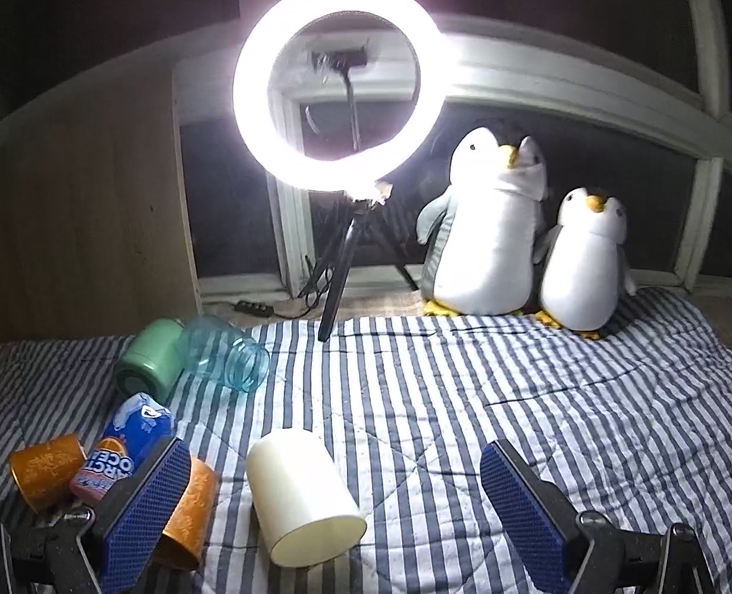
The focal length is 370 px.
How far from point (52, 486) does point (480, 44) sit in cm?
74.4

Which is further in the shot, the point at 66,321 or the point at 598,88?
the point at 66,321

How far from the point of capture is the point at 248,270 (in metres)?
0.655

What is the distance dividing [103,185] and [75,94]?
0.194 meters

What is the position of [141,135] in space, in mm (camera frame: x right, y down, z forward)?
(-312, -243, 420)

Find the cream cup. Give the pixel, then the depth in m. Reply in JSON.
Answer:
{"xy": [302, 498], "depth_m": 0.219}

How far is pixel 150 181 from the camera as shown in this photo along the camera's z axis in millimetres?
443

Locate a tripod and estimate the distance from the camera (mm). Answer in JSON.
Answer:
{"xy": [341, 263], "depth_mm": 502}

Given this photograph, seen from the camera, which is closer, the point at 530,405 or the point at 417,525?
the point at 417,525

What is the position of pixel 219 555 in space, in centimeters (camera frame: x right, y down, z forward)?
(-11.8, 21.2, 23.0)

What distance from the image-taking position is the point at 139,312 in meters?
0.498

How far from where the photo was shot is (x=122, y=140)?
41.8 centimetres

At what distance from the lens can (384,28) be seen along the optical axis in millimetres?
400

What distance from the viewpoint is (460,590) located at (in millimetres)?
208

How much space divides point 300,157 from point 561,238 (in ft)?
1.230

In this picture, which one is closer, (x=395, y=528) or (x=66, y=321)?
(x=395, y=528)

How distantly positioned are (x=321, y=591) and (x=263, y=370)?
0.885 ft

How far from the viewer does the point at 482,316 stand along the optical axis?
0.525m

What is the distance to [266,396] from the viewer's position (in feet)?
1.309
